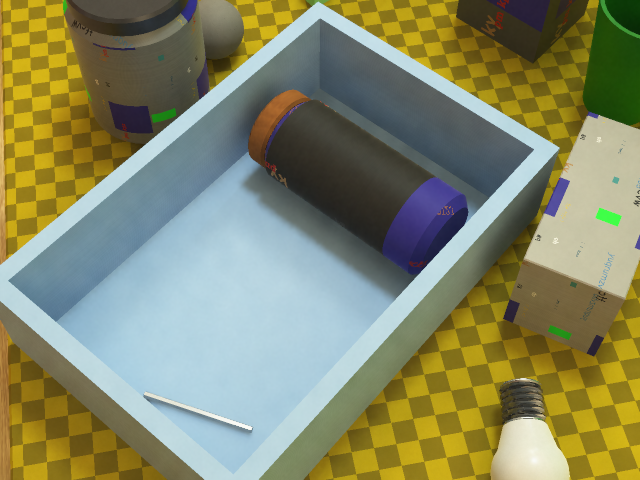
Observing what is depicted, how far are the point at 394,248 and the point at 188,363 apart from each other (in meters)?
0.15

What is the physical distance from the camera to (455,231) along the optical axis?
0.64m

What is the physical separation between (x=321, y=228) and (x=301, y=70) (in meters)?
0.12

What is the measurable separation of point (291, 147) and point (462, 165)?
0.409 ft

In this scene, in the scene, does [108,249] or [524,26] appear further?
[524,26]

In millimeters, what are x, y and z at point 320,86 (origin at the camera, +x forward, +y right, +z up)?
(735, 0, 115)

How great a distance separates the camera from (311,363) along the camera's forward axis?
61.4 cm

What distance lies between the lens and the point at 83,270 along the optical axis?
62.0cm

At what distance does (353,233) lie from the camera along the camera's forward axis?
64.1 centimetres

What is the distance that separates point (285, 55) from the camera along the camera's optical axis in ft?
2.19

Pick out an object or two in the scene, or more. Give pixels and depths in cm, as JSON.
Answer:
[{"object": "bulb", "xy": [526, 436], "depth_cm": 55.1}, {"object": "jar", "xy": [357, 180], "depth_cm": 62.0}]

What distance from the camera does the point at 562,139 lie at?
71.6 centimetres

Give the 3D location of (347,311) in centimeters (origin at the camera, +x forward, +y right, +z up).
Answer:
(63.4, 1.8, -4.6)

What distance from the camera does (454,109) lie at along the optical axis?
644mm

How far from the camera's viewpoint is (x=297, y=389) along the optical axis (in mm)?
604

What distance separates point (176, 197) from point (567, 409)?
0.29 m

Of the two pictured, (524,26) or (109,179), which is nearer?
(109,179)

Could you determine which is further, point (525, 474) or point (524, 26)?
point (524, 26)
